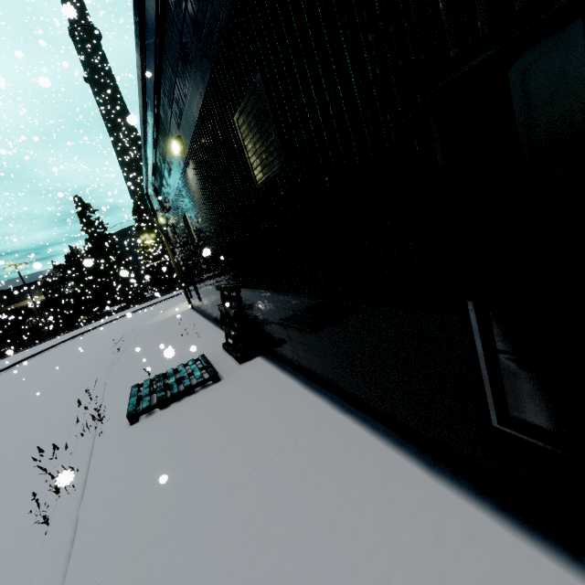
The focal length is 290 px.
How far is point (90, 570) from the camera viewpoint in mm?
3014

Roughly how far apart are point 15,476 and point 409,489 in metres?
7.72

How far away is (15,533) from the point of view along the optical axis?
14.2 ft

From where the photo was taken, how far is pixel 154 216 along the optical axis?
18.3m

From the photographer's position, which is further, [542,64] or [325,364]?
[325,364]

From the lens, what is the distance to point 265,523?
2918 mm

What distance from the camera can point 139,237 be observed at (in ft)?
165

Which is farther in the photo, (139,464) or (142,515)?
(139,464)

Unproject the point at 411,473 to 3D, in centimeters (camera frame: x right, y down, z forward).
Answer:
(120, 182, 294)

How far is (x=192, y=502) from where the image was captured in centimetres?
348

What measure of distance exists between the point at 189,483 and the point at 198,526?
74 cm

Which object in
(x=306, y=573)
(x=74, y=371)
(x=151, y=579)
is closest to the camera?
(x=306, y=573)

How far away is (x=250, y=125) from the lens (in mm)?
3801

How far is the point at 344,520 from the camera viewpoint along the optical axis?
270 centimetres

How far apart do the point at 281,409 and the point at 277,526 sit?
6.37ft

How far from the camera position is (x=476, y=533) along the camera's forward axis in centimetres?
228

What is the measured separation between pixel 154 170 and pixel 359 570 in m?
14.9

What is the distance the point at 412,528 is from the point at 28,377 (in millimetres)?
20139

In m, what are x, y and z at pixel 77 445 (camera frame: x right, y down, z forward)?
(-4.23, 3.01, 5.75)

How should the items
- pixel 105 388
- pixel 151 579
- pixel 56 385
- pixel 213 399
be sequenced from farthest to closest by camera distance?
pixel 56 385 > pixel 105 388 > pixel 213 399 > pixel 151 579

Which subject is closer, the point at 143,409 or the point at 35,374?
the point at 143,409

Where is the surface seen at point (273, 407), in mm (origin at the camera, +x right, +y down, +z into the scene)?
(-315, 1927, 4914)

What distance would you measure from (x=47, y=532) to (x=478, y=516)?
16.2 feet
